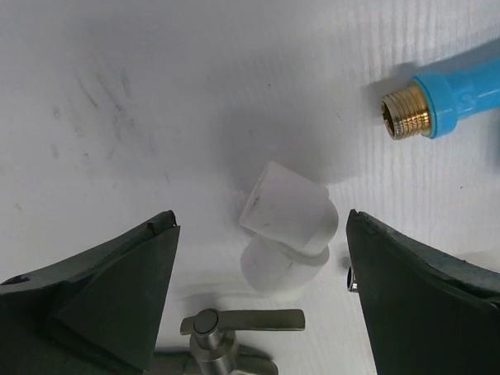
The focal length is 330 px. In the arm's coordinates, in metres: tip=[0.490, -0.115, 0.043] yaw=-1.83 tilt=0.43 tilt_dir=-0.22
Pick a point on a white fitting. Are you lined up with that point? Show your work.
White fitting: at (291, 213)
Spot straight below the gripper: (262, 218)
Offset right in the image ≈ 0.012 m
Offset up in the image ≈ 0.004 m
Image right, in the arm's axes = (cos(yaw), sin(yaw)) = (cos(-1.83), sin(-1.83)) = (-0.256, -0.967)
Image up, in the arm's axes = (-sin(yaw), cos(yaw)) = (0.967, -0.256)
Move = offset right × image right + offset up × image up = 0.012 × (-0.256, -0.967) + 0.004 × (0.967, -0.256) = (0.001, -0.013) m
Target = tip + move = (0.490, -0.115) + (0.001, -0.013) = (0.491, -0.128) m
Length of the move = √(0.001² + (-0.013)²) = 0.013 m
Lined up (within 0.02 m)? 0.013 < 0.02, so yes
